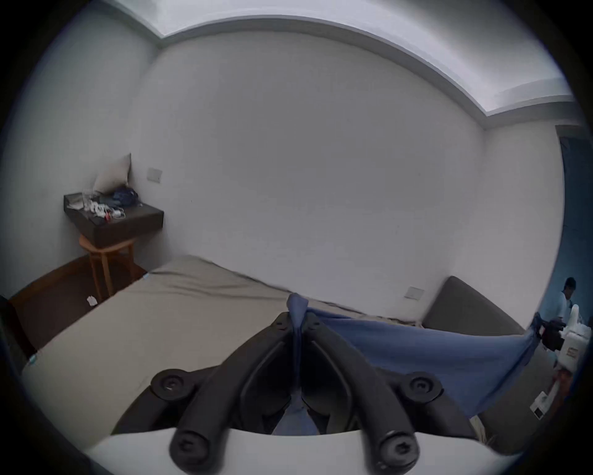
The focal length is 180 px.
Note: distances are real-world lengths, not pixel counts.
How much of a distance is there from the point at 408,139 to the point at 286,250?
1.07m

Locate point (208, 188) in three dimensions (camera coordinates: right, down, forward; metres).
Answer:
(-0.565, -0.316, 1.005)

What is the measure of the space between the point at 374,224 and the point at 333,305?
0.61 m

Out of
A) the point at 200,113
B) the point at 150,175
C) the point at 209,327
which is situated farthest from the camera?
the point at 150,175

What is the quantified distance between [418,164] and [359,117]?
1.578 feet

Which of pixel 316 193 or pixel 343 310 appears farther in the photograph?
pixel 343 310

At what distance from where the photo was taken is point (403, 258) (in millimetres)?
1049

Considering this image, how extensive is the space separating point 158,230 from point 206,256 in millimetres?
492

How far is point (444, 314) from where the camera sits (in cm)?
94.7

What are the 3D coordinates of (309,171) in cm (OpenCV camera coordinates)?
(7.1, -38.1, 95.4)

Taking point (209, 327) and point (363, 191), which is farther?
point (363, 191)

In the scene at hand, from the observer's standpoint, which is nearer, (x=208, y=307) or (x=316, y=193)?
(x=208, y=307)

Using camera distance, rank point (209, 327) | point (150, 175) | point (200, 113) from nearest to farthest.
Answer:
point (209, 327) → point (200, 113) → point (150, 175)

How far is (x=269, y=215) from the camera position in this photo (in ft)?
3.37

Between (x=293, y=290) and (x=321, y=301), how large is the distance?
0.21 meters

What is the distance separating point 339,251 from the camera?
3.473 feet

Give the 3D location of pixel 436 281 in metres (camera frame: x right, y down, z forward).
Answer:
(1.107, 0.342, 1.074)

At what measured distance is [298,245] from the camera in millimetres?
1061

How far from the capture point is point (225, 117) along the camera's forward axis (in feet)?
2.90

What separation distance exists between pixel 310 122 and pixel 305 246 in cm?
74.7

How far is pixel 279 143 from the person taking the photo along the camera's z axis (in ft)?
3.02

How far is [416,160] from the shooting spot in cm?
89.1

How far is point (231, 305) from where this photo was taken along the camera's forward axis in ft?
2.71
